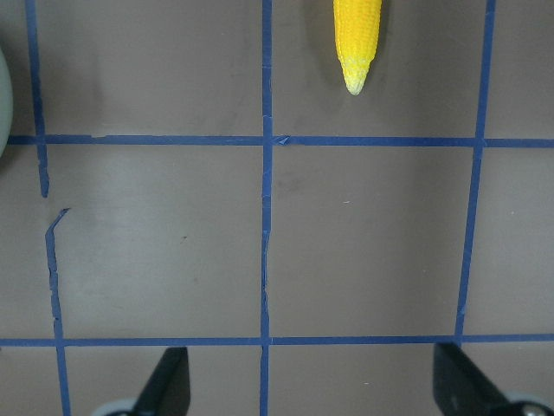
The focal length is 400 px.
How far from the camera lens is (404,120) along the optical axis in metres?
0.443

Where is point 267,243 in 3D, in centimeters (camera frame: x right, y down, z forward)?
(-1.2, 4.0, 46.5)

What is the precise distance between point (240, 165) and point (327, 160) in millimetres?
98

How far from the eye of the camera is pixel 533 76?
1.439 ft

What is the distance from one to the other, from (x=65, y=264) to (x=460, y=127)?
474 millimetres

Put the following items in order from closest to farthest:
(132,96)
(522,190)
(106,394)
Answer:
(132,96), (522,190), (106,394)

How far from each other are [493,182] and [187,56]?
1.208 feet

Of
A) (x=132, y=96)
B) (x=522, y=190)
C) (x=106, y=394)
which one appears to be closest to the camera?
(x=132, y=96)

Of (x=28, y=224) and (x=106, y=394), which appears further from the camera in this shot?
(x=106, y=394)

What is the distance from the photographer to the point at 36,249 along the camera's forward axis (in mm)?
456

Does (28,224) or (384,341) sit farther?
(384,341)

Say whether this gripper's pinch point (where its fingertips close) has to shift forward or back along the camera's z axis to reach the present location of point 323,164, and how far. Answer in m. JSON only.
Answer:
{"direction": "forward", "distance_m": 0.289}

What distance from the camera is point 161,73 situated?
424 millimetres

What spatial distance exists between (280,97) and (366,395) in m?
0.379

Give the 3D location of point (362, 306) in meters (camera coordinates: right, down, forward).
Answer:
(0.101, 0.116, 0.484)

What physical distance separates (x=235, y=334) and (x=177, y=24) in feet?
1.160

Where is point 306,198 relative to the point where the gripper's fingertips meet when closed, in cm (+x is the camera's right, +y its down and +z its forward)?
(2.0, -7.0, 29.6)

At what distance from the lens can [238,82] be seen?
42.9 centimetres

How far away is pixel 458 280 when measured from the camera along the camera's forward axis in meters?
0.482

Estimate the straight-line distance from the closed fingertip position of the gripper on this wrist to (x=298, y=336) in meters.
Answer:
0.342

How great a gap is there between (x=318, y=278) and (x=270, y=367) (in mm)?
128

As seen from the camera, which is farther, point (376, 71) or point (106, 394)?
point (106, 394)

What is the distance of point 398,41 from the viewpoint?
1.399ft

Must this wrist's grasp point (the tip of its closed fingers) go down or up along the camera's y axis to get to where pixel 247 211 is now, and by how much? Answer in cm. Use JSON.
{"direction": "up", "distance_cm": 5.5}

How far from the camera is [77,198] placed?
1.465 ft

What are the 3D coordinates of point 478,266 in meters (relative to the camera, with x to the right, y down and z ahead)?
(0.239, 0.068, 0.480)

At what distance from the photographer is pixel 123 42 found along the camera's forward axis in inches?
16.41
